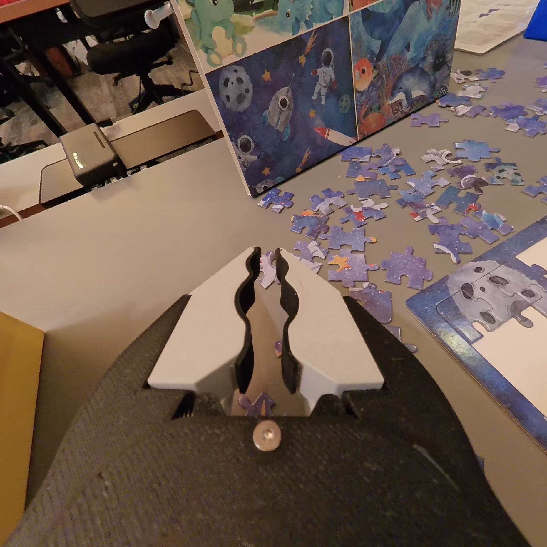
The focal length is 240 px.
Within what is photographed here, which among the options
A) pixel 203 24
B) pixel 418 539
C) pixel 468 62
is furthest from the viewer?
pixel 468 62

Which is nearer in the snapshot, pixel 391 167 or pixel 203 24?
pixel 203 24

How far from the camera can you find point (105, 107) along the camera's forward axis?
2159mm

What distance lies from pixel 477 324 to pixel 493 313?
1.6cm

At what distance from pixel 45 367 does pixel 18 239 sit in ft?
0.607

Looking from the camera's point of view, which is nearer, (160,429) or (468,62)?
(160,429)

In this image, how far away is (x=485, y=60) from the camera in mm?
351

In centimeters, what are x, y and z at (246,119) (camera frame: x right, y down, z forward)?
(-2.5, -14.4, 22.1)

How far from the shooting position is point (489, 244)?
0.199 meters

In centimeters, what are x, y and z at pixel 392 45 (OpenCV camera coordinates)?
(12.6, -24.0, 25.2)

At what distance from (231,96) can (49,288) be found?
25.3 centimetres

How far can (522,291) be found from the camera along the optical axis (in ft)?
0.570

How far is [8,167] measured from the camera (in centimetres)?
37.2

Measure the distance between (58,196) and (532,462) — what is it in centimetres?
50.9

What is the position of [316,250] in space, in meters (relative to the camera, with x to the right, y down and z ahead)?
(0.039, -0.021, 0.216)

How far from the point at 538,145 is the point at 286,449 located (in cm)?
37.8

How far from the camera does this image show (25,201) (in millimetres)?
319

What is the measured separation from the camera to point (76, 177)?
11.84 inches

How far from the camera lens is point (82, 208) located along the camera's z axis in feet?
0.964

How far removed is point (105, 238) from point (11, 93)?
6.824ft

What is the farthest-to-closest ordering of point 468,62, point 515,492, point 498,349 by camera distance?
point 468,62
point 498,349
point 515,492

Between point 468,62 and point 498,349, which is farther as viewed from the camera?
point 468,62

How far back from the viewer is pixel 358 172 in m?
0.263
